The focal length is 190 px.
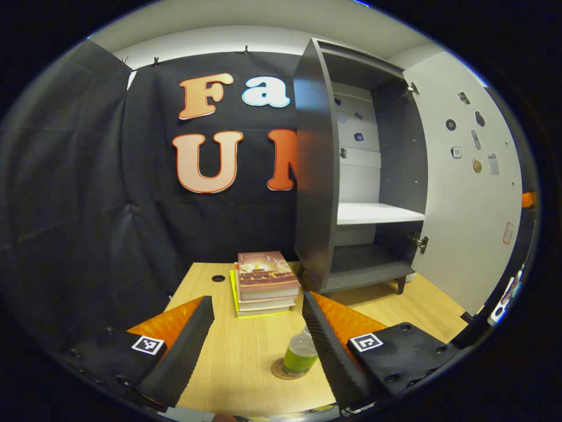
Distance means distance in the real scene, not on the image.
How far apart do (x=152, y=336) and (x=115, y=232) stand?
2.501ft

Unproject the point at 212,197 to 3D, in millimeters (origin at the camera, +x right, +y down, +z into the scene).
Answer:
(-294, -66, 769)

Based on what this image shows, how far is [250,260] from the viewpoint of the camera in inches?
23.59

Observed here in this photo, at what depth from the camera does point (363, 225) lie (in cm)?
71.6

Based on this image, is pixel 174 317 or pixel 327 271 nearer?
pixel 174 317

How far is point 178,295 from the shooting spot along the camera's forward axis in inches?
19.94

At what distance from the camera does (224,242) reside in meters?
0.821

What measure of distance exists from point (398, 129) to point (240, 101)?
26.74 inches

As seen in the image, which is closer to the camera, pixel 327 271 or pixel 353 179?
pixel 327 271

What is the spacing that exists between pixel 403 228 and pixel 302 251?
0.381 m

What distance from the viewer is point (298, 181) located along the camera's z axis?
663 mm

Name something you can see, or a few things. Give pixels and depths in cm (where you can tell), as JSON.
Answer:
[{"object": "bottle", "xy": [300, 354]}, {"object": "cabinet", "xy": [317, 176], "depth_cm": 47.1}, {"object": "coaster", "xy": [280, 373]}]

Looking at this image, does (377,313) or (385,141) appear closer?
(377,313)

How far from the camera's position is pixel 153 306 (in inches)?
26.29

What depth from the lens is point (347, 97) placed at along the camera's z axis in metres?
0.628

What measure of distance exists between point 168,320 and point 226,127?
811mm

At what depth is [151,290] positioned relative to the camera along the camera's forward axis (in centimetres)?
69.1

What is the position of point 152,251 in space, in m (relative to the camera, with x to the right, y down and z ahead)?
(-0.621, 0.226, 0.738)
